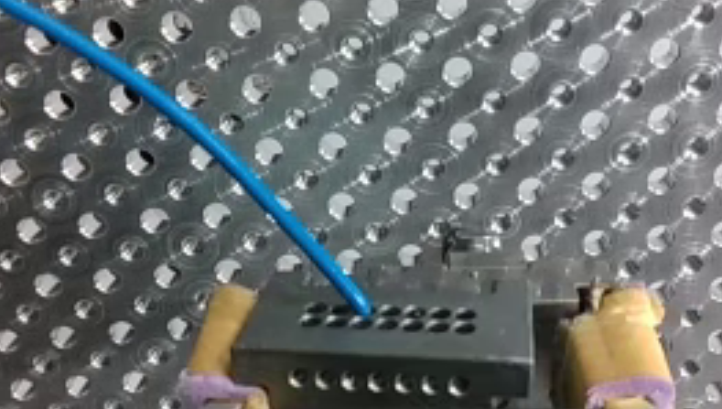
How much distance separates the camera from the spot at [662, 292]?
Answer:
268mm
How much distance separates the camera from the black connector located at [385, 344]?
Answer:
150mm
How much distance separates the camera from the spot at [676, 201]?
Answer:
253mm
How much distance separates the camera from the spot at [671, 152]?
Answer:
247mm
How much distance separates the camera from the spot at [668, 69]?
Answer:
237mm
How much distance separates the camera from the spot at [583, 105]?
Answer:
243mm
